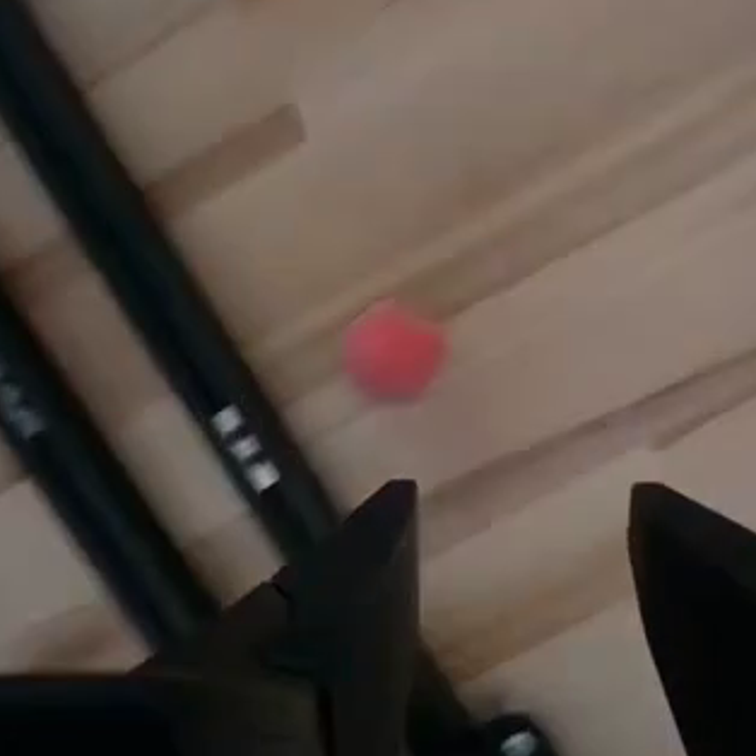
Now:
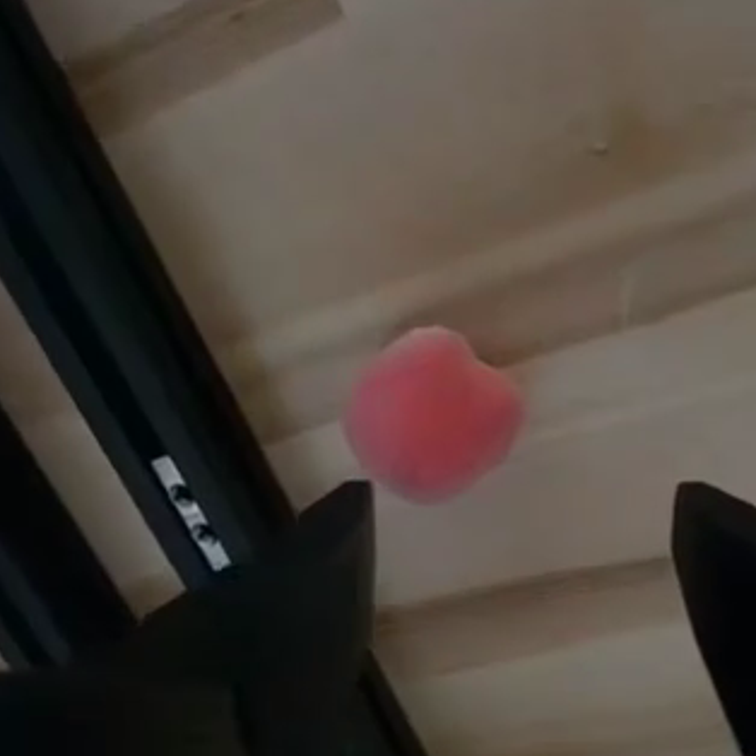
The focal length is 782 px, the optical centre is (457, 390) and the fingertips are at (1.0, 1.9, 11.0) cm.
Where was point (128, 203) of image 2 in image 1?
[186, 260]
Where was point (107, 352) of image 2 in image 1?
[188, 348]
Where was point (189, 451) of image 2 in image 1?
[243, 404]
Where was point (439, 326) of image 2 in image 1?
[388, 300]
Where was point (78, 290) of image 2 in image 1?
[171, 308]
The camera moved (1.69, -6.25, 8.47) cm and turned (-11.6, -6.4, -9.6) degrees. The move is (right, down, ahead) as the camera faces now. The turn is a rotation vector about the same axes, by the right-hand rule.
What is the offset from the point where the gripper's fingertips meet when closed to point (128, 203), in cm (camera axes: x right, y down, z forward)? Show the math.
Match in image 1: (186, 260)
Lens distortion: small
Corrected for the turn = (186, 260) rotated by (11.6, 6.4, 9.6) degrees = (306, 58)
Parallax in x = 306 − 128 = 178 px
Pixels from centre = 306 − 457 = -151 px
Depth = (focal length × move right − pixels from centre × move ahead) ÷ parallax = (782 × 1.69 − (-151) × 8.47) ÷ 178 = (1321.58 − (-1278.97)) ÷ 178 = 2600.55 ÷ 178 = 14.6 cm
Right of the camera = (x − centre x) × depth ÷ focal length = (128 − 457) × 14.6 ÷ 782 = -6.1 cm
Down from the camera = (y − centre y) × depth ÷ focal length = (203 − 390) × 14.6 ÷ 782 = -3.5 cm
From the fingertips = (right, down, depth) − fingertips = (-6.1, -3.5, 14.6) − (1.0, 1.9, 11.0) = (-7.1, -5.4, 3.6) cm
Is that point where the fingertips would close? no
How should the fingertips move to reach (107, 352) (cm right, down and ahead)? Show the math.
Match in image 1: (188, 348)
Lens distortion: small
Corrected for the turn = (188, 348) rotated by (11.6, 6.4, 9.6) degrees = (298, 152)
Parallax in y = 152 − 352 = -200 px
Pixels from centre = 152 − 390 = -238 px
Depth = (focal length × move down − pixels from centre × move ahead) ÷ parallax = (782 × (-6.25) − (-238) × 8.47) ÷ (-200) = (-4887.5 − (-2015.86)) ÷ (-200) = -2871.64 ÷ (-200) = 14.4 cm
Right of the camera = (x − centre x) × depth ÷ focal length = (107 − 457) × 14.4 ÷ 782 = -6.4 cm
Down from the camera = (y − centre y) × depth ÷ focal length = (352 − 390) × 14.4 ÷ 782 = -0.7 cm
From the fingertips = (right, down, depth) − fingertips = (-6.4, -0.7, 14.4) − (1.0, 1.9, 11.0) = (-7.4, -2.6, 3.4) cm
Is that point where the fingertips would close? no
